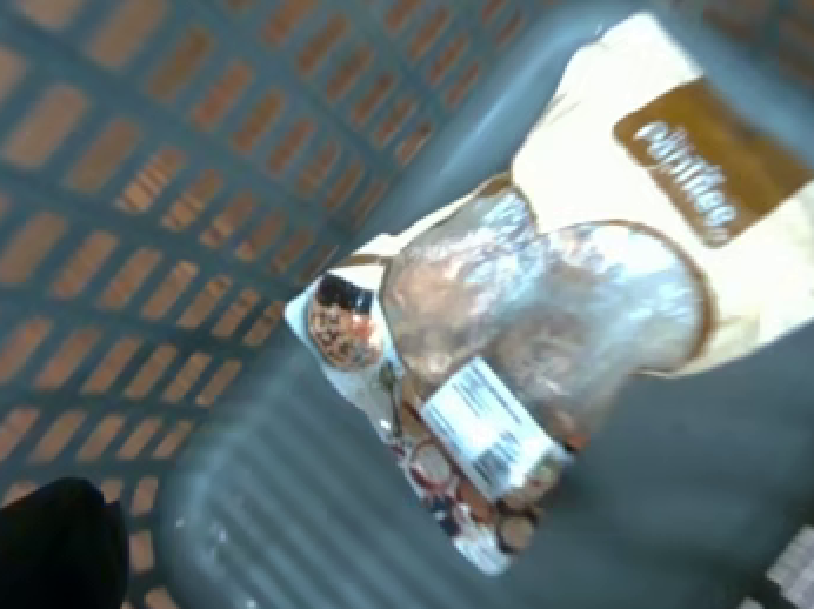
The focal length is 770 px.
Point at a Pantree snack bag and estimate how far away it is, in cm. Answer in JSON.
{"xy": [657, 245], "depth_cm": 32.9}
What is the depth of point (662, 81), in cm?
35.4
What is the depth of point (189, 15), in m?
0.23
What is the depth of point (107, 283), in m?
0.27
